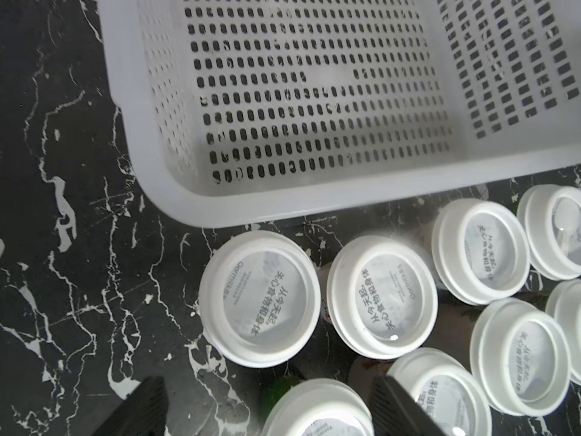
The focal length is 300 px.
(1) To pick up the yogurt cup near (258, 286), how wide is it across, in cm?
Solution: 6.8
(2) Please tell me whether the yogurt cup near (258, 286) or the basket is farther from the camera.
Solution: basket
